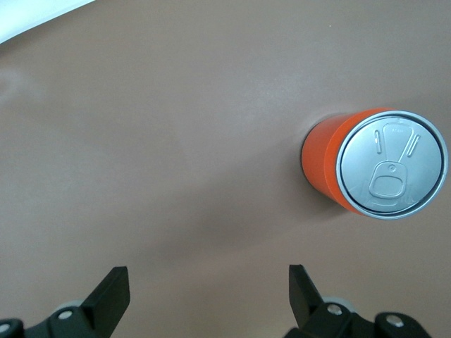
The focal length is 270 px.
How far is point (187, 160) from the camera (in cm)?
62.2
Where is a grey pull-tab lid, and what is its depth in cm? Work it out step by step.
Location: (392, 163)
Endpoints: (352, 204), (431, 125)
Apparent size = √((431 − 352)² + (204 − 125)²) = 112 px
Physical size ≈ 16.1 cm
Distance from the camera = focal length × physical size / apparent size = 270 × 16.1 / 112 = 38.8 cm
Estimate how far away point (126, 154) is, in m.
0.626
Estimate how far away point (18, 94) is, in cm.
61.9
